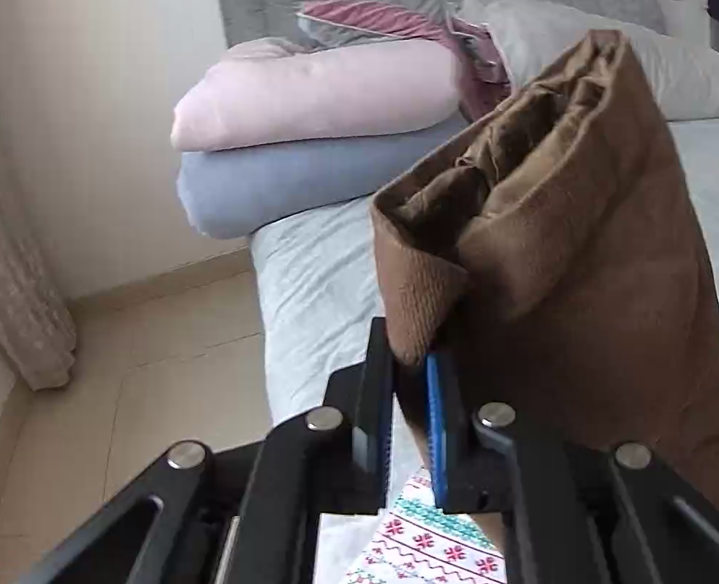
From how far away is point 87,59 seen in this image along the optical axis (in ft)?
3.57

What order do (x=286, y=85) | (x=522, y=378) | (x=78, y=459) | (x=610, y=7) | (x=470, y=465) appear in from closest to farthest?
1. (x=470, y=465)
2. (x=522, y=378)
3. (x=286, y=85)
4. (x=78, y=459)
5. (x=610, y=7)

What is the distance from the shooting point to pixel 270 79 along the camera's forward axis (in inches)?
30.04

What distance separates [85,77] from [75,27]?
17.3 cm

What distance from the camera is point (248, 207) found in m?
0.88

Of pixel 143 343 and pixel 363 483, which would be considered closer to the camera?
pixel 363 483

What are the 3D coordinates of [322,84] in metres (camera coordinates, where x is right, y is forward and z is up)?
(-0.075, 0.758, 0.380)

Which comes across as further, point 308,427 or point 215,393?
point 215,393

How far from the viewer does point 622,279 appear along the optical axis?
115mm

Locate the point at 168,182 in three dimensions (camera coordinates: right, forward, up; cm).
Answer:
(-65.3, 137.2, 34.7)

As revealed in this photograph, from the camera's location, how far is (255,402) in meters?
1.10

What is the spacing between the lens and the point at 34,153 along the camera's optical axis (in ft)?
3.85

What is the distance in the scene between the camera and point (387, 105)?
775 mm

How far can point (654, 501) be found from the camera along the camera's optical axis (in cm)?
5.2

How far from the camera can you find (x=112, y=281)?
4.883ft

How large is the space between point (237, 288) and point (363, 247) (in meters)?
0.88

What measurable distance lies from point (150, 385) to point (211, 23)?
1.11 m

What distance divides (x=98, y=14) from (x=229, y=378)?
3.910 ft

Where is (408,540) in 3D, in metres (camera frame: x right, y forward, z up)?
(0.036, 0.344, -0.220)

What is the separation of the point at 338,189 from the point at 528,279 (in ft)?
2.60

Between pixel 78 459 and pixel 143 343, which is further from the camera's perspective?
pixel 143 343

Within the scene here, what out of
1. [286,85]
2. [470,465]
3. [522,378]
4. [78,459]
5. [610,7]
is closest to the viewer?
[470,465]

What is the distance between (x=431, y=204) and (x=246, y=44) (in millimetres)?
1057
